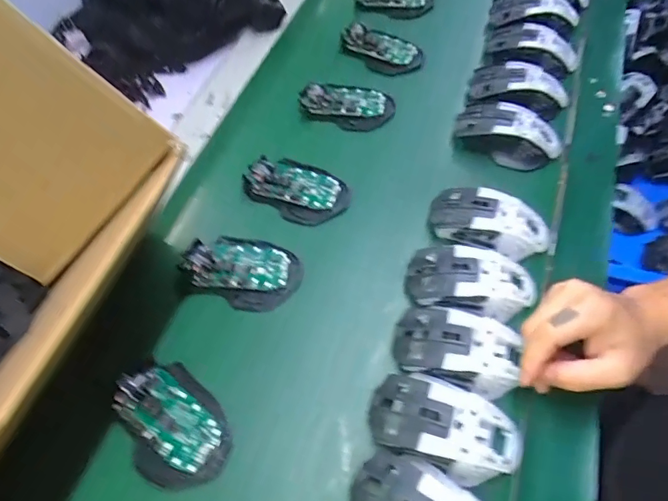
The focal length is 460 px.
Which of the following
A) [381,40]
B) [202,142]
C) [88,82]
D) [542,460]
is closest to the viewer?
[88,82]

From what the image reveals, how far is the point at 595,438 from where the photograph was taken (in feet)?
1.228

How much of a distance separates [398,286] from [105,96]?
0.295 m

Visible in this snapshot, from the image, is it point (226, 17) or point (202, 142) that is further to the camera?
point (226, 17)

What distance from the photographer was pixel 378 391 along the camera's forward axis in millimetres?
376

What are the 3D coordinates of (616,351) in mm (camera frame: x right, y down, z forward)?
(207, 74, 340)

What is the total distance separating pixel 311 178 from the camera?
0.509 meters

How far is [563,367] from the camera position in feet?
1.150

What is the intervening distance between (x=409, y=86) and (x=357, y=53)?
0.283 ft

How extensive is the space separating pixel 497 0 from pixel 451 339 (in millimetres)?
506

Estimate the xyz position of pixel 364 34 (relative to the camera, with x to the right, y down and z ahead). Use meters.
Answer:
(0.040, -0.287, 0.618)

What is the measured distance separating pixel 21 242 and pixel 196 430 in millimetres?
203

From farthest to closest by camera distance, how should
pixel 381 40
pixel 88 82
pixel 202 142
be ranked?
1. pixel 381 40
2. pixel 202 142
3. pixel 88 82

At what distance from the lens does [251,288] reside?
440 mm

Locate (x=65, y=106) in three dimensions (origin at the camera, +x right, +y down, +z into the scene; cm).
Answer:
(-18.4, -9.8, 31.6)

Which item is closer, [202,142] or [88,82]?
[88,82]

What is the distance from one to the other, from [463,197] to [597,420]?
226 mm

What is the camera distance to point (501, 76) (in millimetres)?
551

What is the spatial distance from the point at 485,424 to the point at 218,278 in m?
0.264

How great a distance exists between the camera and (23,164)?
333 mm

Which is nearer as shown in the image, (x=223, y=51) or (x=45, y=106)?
(x=45, y=106)

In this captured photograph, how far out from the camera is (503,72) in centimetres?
55.2

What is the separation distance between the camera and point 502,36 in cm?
59.8
